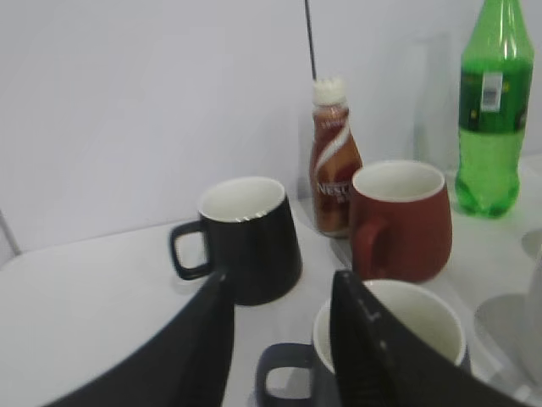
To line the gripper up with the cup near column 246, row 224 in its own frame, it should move 2.5 cm left and 7.3 cm down.
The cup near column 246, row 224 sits 22.3 cm from the gripper's fingertips.
